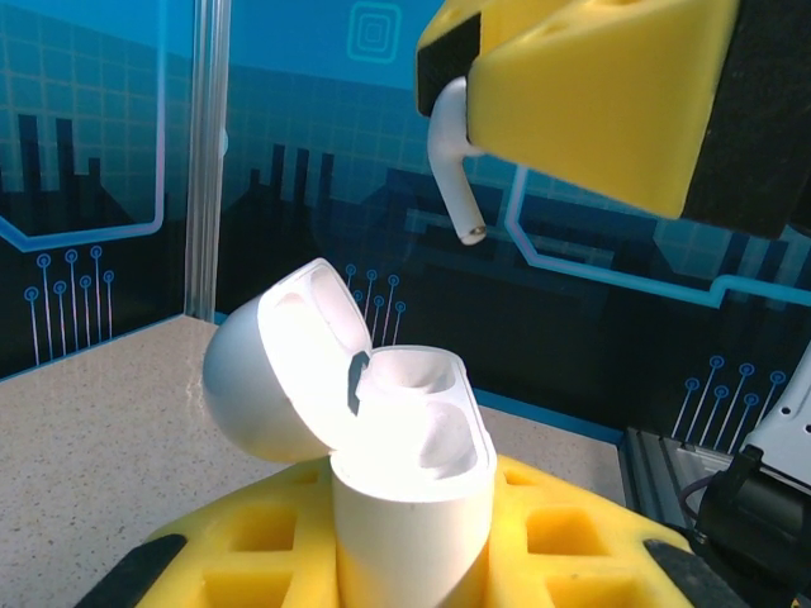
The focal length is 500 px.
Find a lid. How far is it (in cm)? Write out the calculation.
Position in the image: (276, 366)
Edges: (250, 302), (336, 448)
Size in the image = √((336 - 250)² + (448 - 302)²) = 169 px
Real size ≈ 2.1 cm
Depth = focal length × real size / size in the image = 500 × 2.1 / 169 = 6.2 cm
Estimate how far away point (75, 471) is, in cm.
44.8
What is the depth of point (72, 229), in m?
0.632
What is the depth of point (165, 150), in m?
0.740
